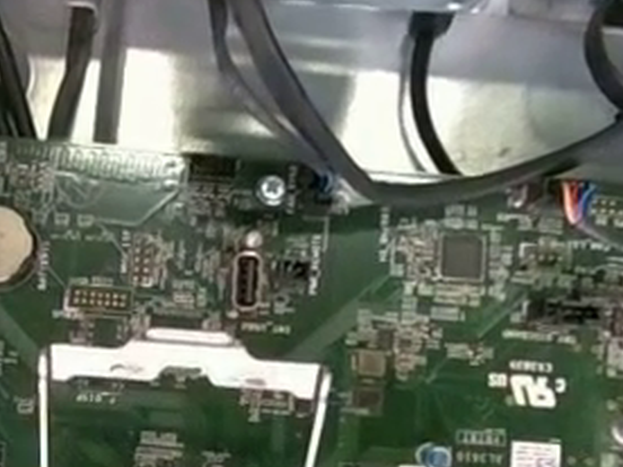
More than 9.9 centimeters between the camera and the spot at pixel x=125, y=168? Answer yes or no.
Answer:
Yes
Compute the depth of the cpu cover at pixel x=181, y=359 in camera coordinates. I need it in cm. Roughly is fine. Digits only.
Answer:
23
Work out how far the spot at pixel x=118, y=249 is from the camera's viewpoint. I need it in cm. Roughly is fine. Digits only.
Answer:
23
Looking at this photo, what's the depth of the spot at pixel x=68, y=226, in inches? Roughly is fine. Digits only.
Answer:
9
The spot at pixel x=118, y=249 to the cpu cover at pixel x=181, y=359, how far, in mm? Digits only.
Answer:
34
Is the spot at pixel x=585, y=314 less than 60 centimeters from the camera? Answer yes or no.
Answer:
Yes
